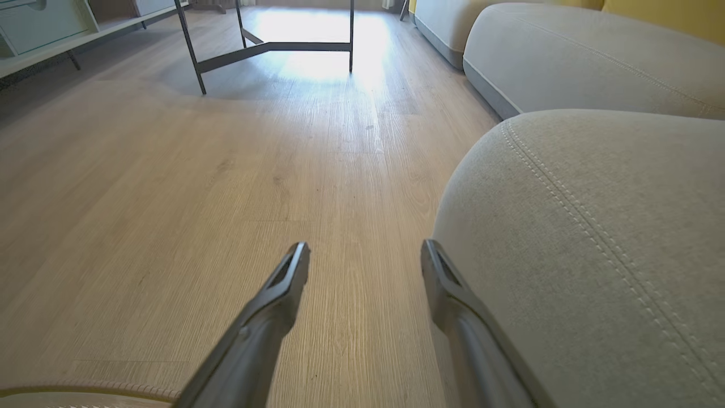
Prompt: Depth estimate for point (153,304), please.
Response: Estimated at 19.1 in.

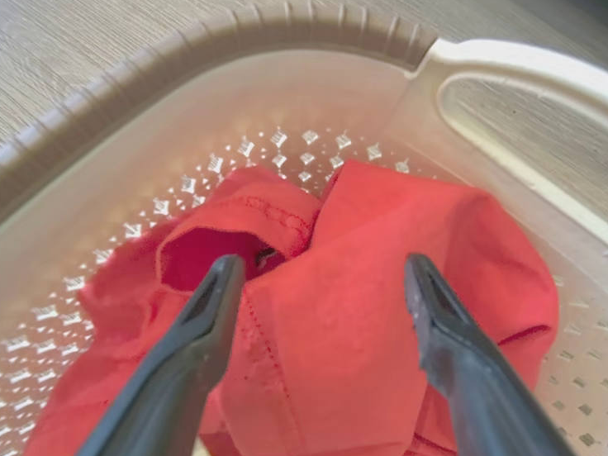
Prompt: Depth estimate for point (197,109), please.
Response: Estimated at 4.6 in.

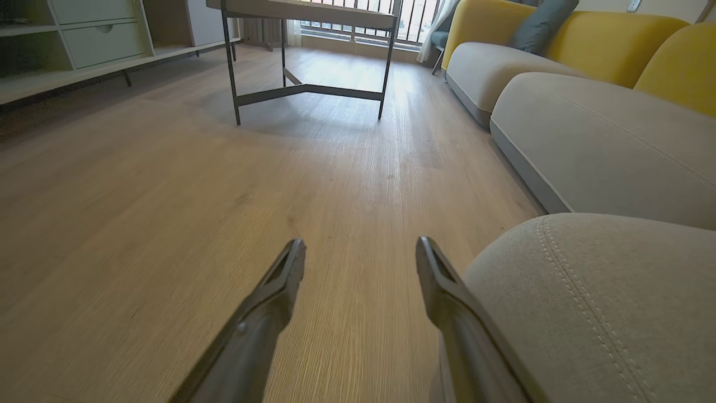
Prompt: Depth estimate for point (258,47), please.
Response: Estimated at 108.6 in.

